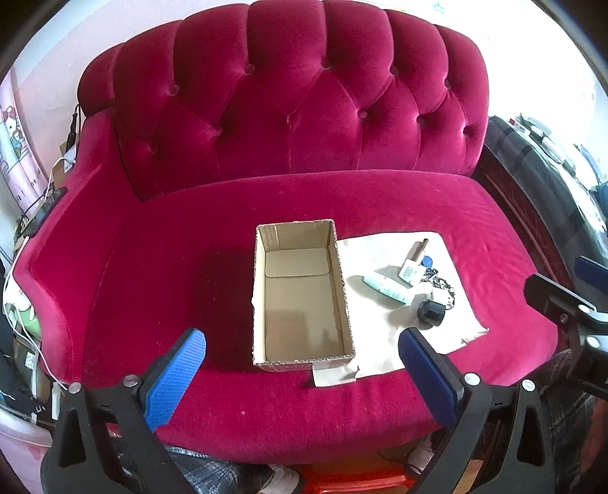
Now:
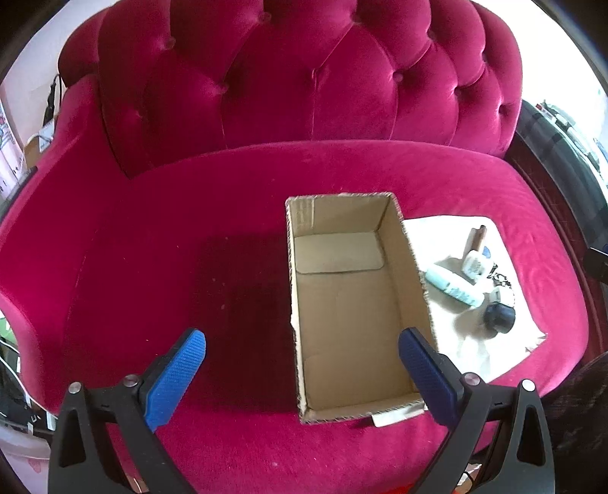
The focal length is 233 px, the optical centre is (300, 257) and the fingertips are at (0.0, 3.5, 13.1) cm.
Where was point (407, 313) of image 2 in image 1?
[340, 304]
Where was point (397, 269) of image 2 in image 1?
[335, 275]
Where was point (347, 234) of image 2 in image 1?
[304, 249]
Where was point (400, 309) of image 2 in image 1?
[337, 303]
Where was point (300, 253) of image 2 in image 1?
[269, 263]
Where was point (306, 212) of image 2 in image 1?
[272, 235]
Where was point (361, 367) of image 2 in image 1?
[306, 341]
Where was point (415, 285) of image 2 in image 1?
[340, 288]
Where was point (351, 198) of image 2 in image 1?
[302, 224]
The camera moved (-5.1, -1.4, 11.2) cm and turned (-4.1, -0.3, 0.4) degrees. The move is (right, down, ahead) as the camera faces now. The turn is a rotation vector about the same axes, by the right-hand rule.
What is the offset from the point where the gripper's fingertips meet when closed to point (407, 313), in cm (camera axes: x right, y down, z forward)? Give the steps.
Match in image 1: (340, 304)
Lens distortion: too large to triangulate
Depth ≈ 21.7 cm
Right of the camera ≈ 11.0 cm
Down from the camera ≈ 5.7 cm
From the fingertips = (right, down, depth) − fingertips = (11.0, 5.7, 21.7) − (0.0, 3.5, 13.1) = (11.0, 2.2, 8.6) cm
Between the fingers? no
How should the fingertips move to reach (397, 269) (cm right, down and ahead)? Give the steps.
Match in image 1: (335, 275)
Lens distortion: too large to triangulate
Depth ≈ 24.0 cm
Right of the camera ≈ 10.6 cm
Down from the camera ≈ 1.3 cm
From the fingertips = (right, down, depth) − fingertips = (10.6, 1.3, 24.0) − (0.0, 3.5, 13.1) = (10.6, -2.2, 10.9) cm
Between the fingers? no
